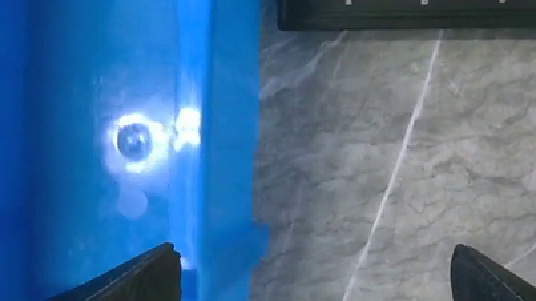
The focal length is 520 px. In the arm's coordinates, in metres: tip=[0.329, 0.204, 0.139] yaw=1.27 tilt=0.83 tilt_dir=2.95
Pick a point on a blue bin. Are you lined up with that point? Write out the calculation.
Blue bin: pixel (79, 8)
Going straight down, the gripper lands at: (354, 215)
Error right in the picture ~ -0.147 m
Error up in the picture ~ 0.109 m
Picture right, in the arm's axes = (cos(yaw), sin(yaw)) = (cos(1.27), sin(1.27)) = (0.296, 0.955)
Picture up, in the arm's axes = (-sin(yaw), cos(yaw)) = (-0.955, 0.296)
Move = error right * picture right + error up * picture up = -0.147 * (0.296, 0.955) + 0.109 * (-0.955, 0.296) = (-0.148, -0.108) m
Goal = tip + move = (0.329, 0.204) + (-0.148, -0.108) = (0.181, 0.096) m
Distance to move = sqrt((-0.148)**2 + (-0.108)**2) = 0.183 m
Lined up (within 0.02 m)? 0.183 >= 0.02, so no
